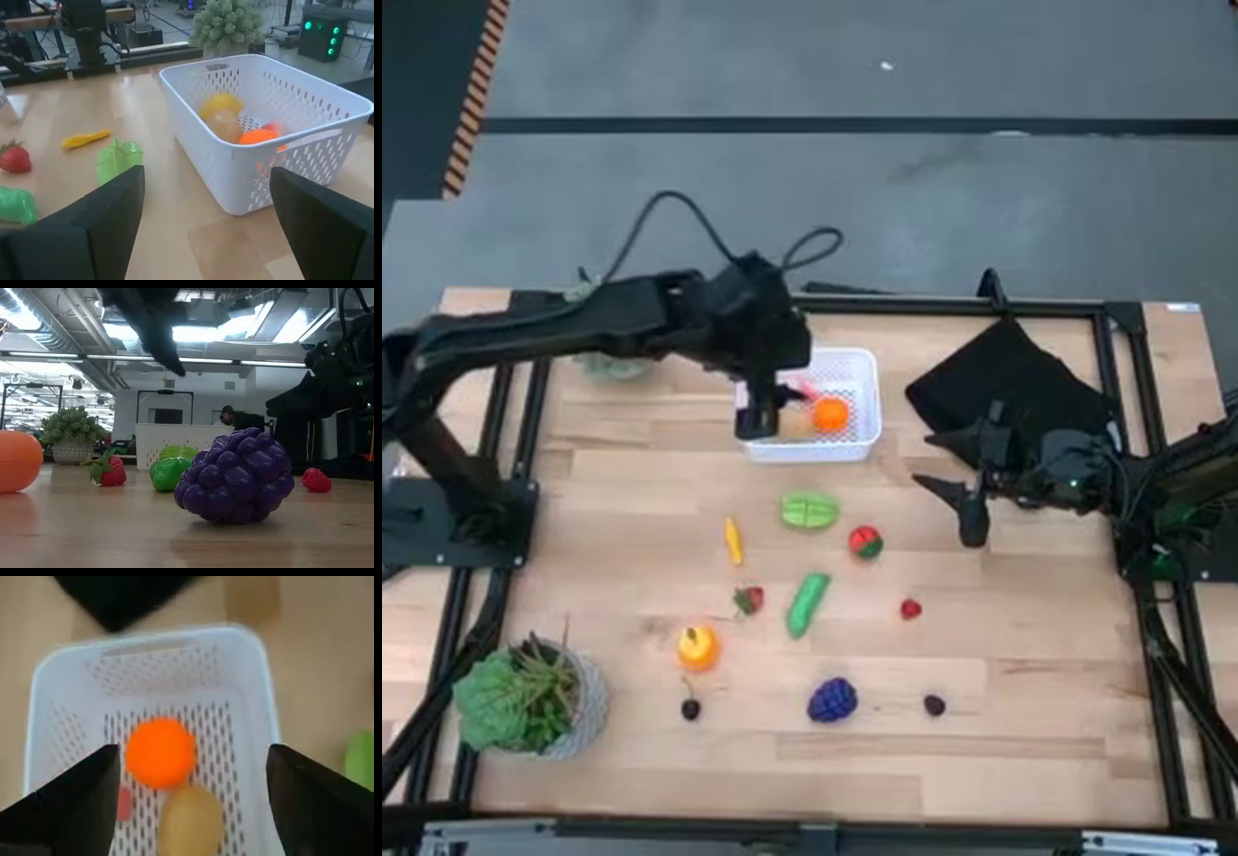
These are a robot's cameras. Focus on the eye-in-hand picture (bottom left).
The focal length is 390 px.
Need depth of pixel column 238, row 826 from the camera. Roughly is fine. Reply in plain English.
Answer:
From the viewpoint of this photo, pixel column 238, row 826 is 289 millimetres away.
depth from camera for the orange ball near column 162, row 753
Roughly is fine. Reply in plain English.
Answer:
The distance from the camera to the orange ball near column 162, row 753 is 272 millimetres.
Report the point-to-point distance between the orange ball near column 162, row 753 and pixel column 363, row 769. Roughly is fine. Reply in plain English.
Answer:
The distance of the orange ball near column 162, row 753 from pixel column 363, row 769 is about 131 millimetres.
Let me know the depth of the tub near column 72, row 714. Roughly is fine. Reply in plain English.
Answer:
Along the camera's viewing axis, the tub near column 72, row 714 is 294 millimetres out.
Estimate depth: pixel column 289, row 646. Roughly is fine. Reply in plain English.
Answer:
As far as I can tell, pixel column 289, row 646 is 329 millimetres from the camera.
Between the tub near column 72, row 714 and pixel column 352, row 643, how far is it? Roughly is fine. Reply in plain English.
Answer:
The distance of pixel column 352, row 643 from the tub near column 72, row 714 is about 231 millimetres.
